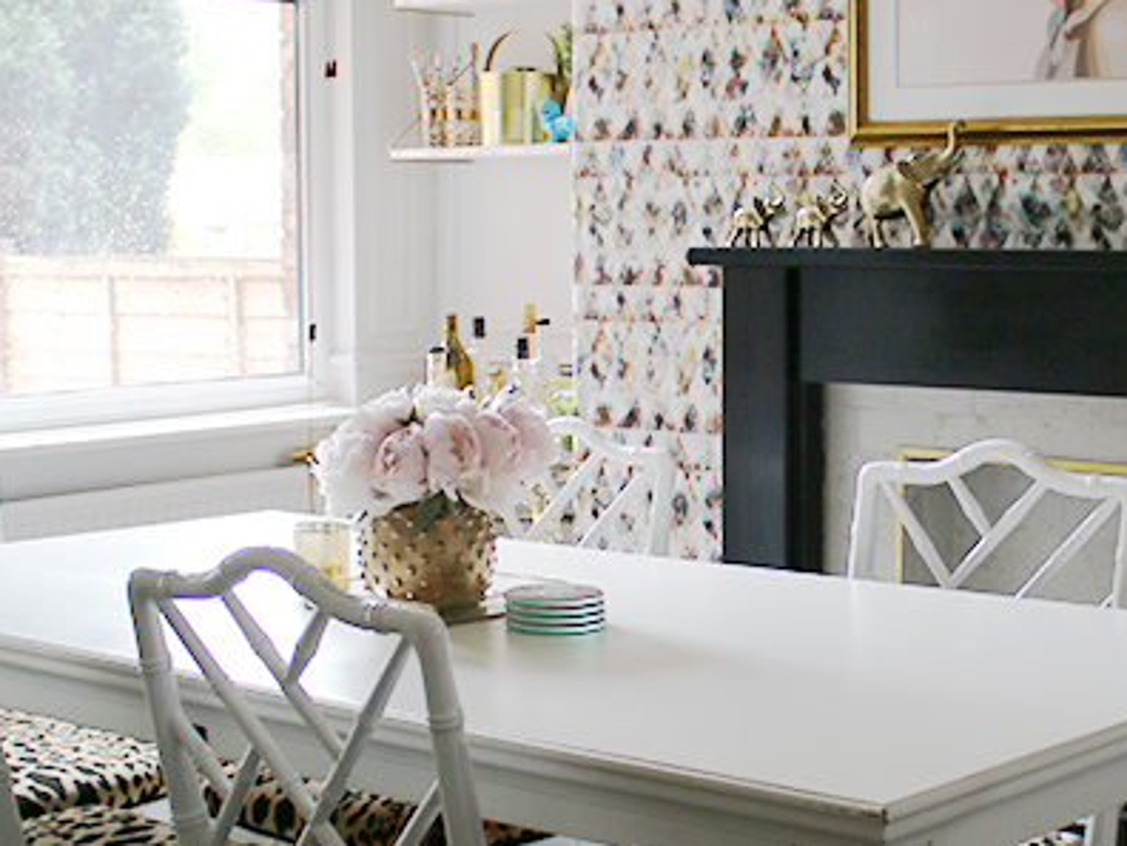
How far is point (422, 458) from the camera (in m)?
2.57
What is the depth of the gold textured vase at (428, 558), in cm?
262.5
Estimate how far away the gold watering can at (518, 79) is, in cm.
492.6
